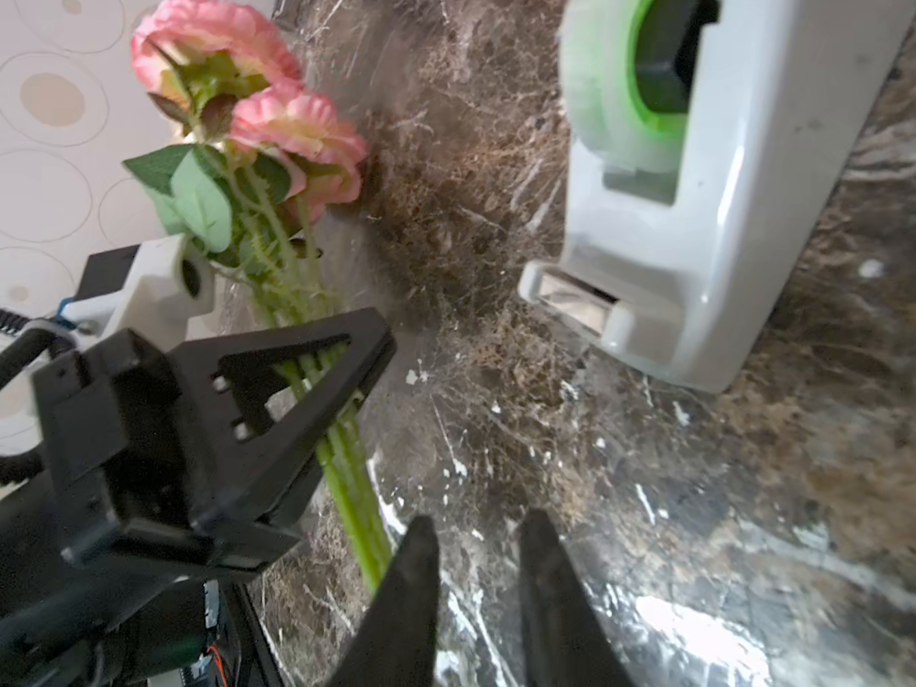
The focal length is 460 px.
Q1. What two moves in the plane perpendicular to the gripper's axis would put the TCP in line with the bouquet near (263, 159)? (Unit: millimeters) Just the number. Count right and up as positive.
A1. (-113, 32)

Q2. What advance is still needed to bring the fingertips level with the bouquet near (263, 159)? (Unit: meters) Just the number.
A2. 0.175

